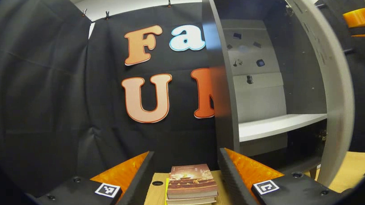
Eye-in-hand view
Report the depth value at the spot at <81, 116>. Round it. Answer in a sentence. -> From the viewpoint of this photo, the spot at <81, 116> is 28 inches away.
Estimate depth: the spot at <127, 61>. Round it. Answer in a sentence. -> The image puts the spot at <127, 61> at a depth of 32 inches.
Give me the range from the camera to the spot at <291, 127>. Round it. Answer in a sentence. -> The spot at <291, 127> sits 12 inches from the camera.
If I'm looking through this camera, how far away is the spot at <134, 165>? Round it. Answer in a sentence. -> The spot at <134, 165> sits 5 inches from the camera.
Give me the depth of the spot at <253, 57>. Round it. Answer in a sentence. -> Relative to the camera, the spot at <253, 57> sits at a depth of 24 inches.
Distance of the spot at <165, 83> from the lens? Round it. Answer in a sentence. -> The camera sees the spot at <165, 83> at a depth of 30 inches.
Check whether the distance from the camera to the spot at <157, 190> exceeds 10 inches. -> Yes
